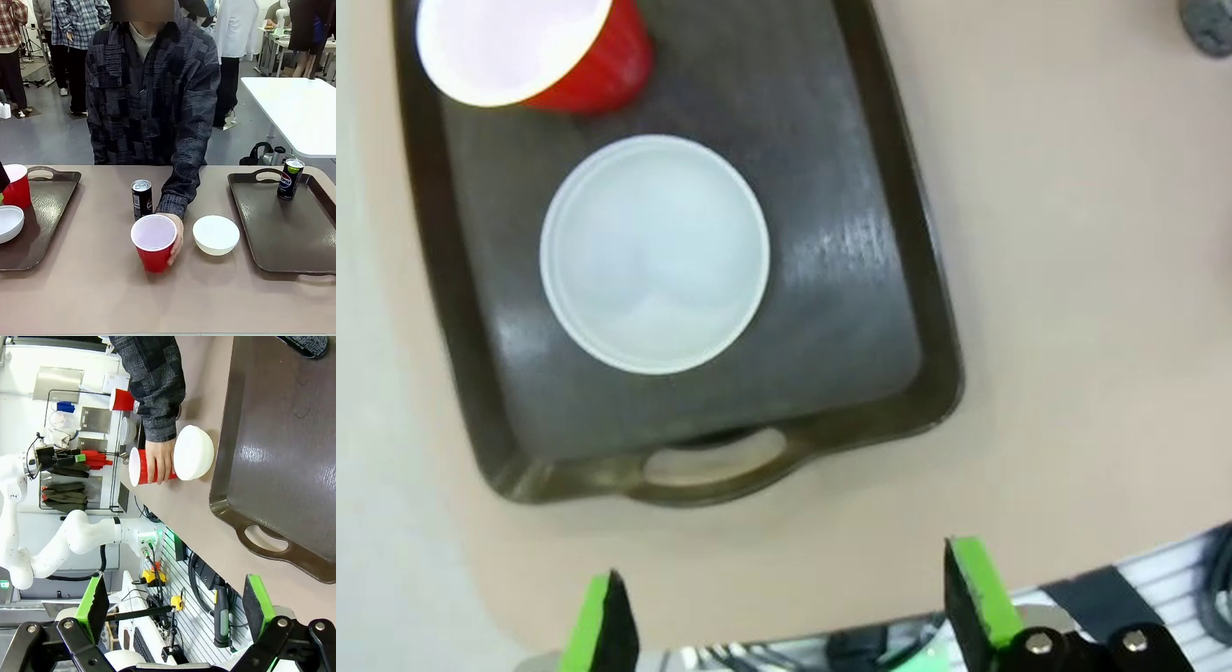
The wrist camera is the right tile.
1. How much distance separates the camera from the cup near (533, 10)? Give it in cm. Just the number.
29.7
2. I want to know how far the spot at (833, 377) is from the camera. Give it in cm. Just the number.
34.7
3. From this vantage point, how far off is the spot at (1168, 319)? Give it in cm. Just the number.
32.5
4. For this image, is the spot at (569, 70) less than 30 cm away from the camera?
yes
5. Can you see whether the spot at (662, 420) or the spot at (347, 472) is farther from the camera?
spot at (347, 472)
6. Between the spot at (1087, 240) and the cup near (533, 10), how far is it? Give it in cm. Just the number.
32.9
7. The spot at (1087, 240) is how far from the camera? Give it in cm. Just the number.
32.6
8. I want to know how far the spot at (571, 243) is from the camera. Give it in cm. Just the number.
31.6
